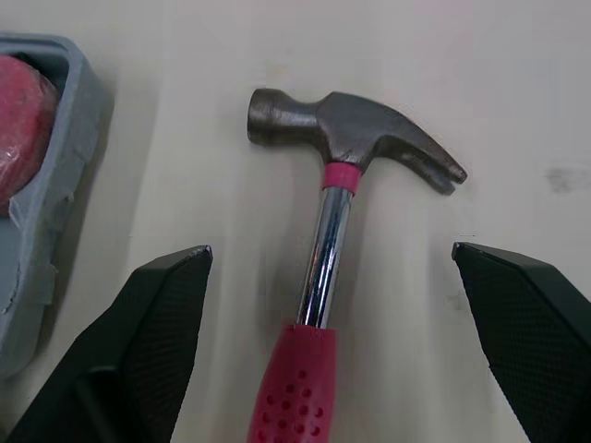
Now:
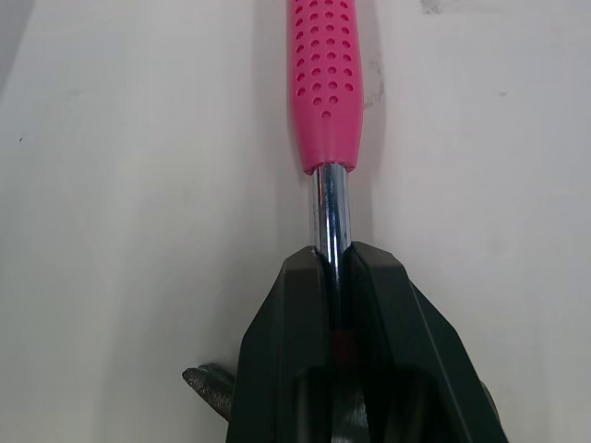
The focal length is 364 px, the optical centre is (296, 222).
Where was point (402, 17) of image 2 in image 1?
[527, 202]
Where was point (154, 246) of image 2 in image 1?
out of view
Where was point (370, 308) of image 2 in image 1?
on the gripper
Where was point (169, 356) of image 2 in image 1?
out of view
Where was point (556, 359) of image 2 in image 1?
out of view
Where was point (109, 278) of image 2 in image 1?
out of view
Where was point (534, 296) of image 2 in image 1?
out of view
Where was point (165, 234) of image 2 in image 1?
out of view
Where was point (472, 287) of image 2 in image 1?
out of view
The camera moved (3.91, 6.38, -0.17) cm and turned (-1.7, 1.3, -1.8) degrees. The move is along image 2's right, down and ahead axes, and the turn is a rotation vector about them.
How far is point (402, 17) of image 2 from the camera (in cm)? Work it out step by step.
Same point in image 1: (527, 202)
Lens distortion: small
With the camera's turn undone = (527, 202) rotated by (1.7, -1.3, 1.8) degrees = (517, 199)
Shift in y = 199 - 17 = 182 px
Pixels from centre = 199 - 222 = -23 px
Depth = (focal length * move down - pixels from centre * move ahead) / shift = (364 * 6.38 - (-23) * (-0.17)) / 182 = (2322.32 - 3.91) / 182 = 2318.41 / 182 = 12.7 cm
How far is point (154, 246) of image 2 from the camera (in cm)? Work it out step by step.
Same point in image 1: out of view, so can't triangulate
Depth by eye ≈ 10.7 cm
